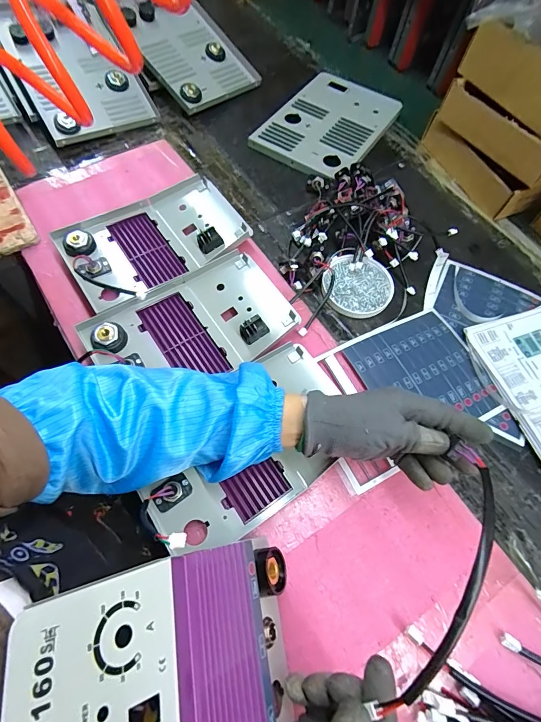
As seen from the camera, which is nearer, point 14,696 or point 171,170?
point 14,696

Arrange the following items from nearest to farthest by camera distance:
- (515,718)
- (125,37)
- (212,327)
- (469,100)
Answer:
1. (125,37)
2. (515,718)
3. (212,327)
4. (469,100)

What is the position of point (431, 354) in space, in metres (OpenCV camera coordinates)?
(0.207, -0.008, 0.481)

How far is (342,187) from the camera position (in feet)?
1.964

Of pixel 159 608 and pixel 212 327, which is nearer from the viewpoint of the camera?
pixel 159 608

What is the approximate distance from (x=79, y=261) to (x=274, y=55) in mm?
703

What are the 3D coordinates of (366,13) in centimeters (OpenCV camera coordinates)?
(21.2, -76.8, 82.5)

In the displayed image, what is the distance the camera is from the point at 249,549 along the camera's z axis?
1.028 ft

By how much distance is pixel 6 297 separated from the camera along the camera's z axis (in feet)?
2.490

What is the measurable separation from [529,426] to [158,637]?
0.448m

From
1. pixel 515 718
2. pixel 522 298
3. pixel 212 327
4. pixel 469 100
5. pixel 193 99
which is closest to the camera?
pixel 515 718

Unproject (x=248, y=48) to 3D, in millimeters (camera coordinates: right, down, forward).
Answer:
(-53, -756, 902)

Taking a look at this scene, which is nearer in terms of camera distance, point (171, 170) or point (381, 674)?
point (381, 674)

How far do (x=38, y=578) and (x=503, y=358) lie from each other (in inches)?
21.17

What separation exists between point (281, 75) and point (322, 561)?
0.909 metres

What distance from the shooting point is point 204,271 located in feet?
1.645

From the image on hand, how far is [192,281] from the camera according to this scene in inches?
19.58

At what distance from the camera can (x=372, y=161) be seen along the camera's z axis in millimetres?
668

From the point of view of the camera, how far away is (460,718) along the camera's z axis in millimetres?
312

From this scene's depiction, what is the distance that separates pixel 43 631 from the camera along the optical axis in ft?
0.607

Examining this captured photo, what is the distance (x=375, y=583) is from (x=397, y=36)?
1.012 m

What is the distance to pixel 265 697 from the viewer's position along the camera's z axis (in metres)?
0.271

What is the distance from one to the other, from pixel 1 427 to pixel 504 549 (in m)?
0.479
